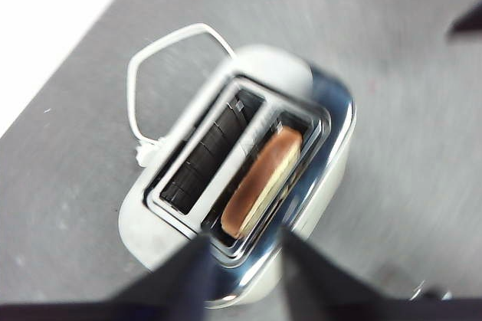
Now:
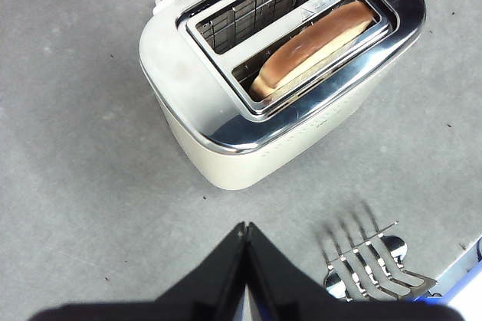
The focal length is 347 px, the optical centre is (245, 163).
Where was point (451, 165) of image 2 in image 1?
[459, 193]
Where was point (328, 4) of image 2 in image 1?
[264, 130]
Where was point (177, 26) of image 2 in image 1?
[144, 201]
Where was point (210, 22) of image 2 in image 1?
[172, 183]
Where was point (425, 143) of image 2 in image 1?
[424, 182]
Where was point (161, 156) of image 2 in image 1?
hidden
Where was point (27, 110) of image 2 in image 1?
[61, 288]
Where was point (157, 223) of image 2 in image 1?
out of view
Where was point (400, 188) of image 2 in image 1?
[417, 236]
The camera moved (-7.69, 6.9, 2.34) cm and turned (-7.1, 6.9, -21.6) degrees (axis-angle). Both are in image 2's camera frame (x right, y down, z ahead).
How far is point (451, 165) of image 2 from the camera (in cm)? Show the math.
Same point in image 1: (459, 193)
Lens distortion: small
With the camera's turn undone = (459, 193) rotated by (7.1, -6.9, 21.6) degrees = (387, 214)
Disparity in x = 387 - 451 = -64 px
Pixels from centre = 387 - 245 = 142 px
Depth = (focal length * move right - pixels from centre * move ahead) / disparity = (347 * (-7.69) - 142 * 2.34) / (-64) = (-2668.43 - 332.28) / (-64) = -3000.71 / (-64) = 46.9 cm
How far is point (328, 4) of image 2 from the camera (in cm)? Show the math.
Same point in image 1: (264, 130)
Lens distortion: small
With the camera's turn undone = (264, 130) rotated by (7.1, -6.9, 21.6) degrees = (242, 89)
Disparity in x = 242 - 328 = -86 px
Pixels from centre = 242 - 245 = -3 px
Depth = (focal length * move right - pixels from centre * move ahead) / disparity = (347 * (-7.69) - (-3) * 2.34) / (-86) = (-2668.43 - (-7.02)) / (-86) = -2661.41 / (-86) = 30.9 cm
